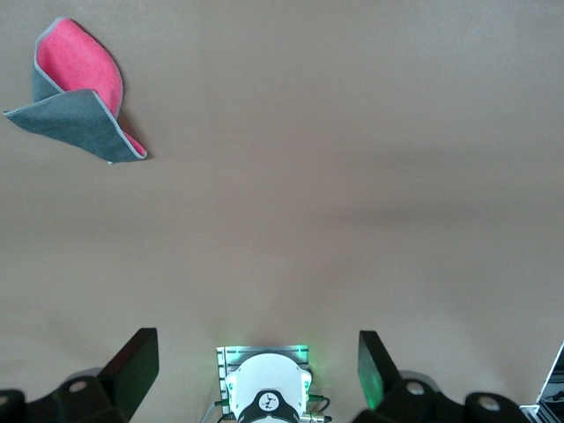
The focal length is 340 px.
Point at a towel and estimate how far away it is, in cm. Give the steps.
Position in the image: (77, 84)
Opposite edges: (70, 143), (110, 55)
Size in pixels = sqrt((110 - 70)**2 + (143 - 55)**2) = 97 px
Actual size ~ 14.6 cm
Depth = focal length * actual size / size in pixels = 340 * 14.6 / 97 = 51.2 cm
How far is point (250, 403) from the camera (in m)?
0.642
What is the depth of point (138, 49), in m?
0.499
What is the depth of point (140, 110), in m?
0.532
